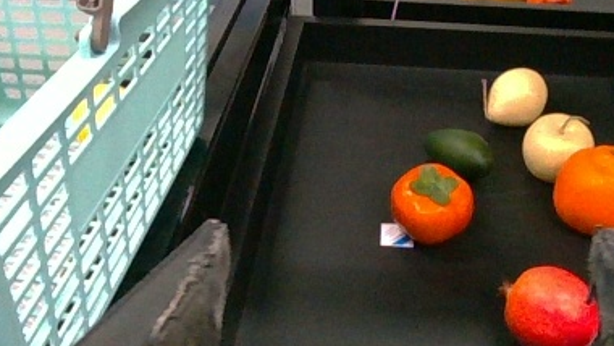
### Estimate the left/right move needed to align the gripper with the turquoise basket at (76, 183). (Unit: cm) Reply in plain English.
Looks like 14.2 centimetres to the left.

